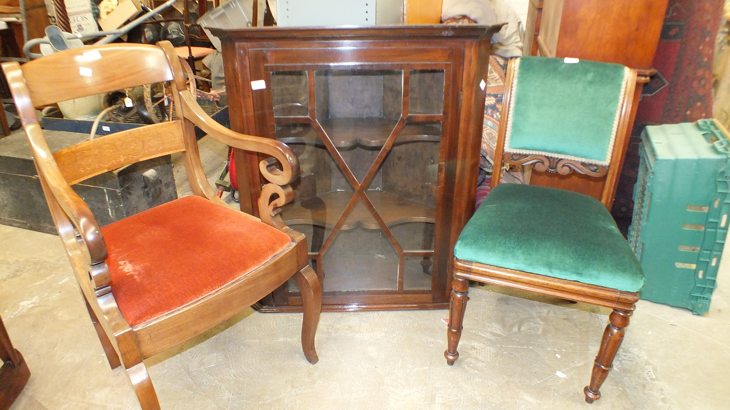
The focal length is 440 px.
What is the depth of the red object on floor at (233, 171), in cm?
239.5
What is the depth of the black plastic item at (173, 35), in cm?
455.9
